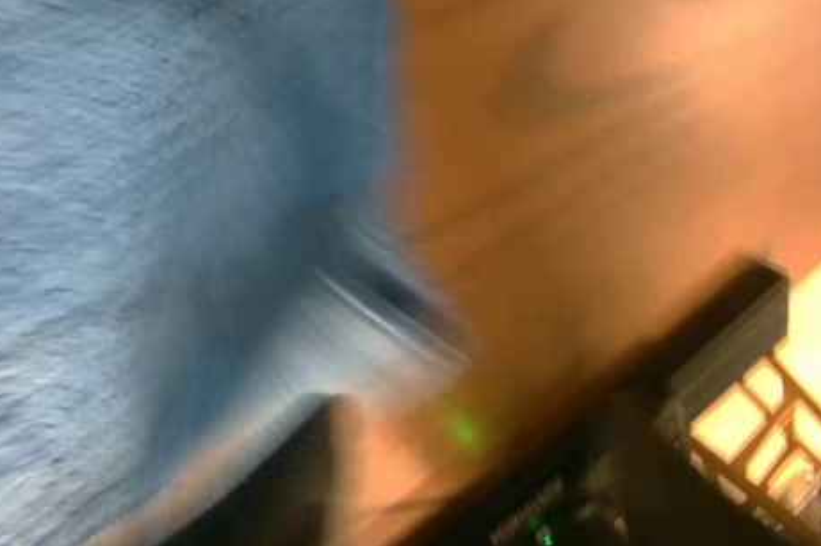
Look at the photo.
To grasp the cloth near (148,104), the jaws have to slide left.
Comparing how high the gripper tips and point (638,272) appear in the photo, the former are lower.
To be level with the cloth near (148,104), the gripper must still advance 7.4 cm.
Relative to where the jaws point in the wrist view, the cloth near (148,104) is 3.9 cm up.
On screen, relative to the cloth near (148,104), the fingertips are lower.
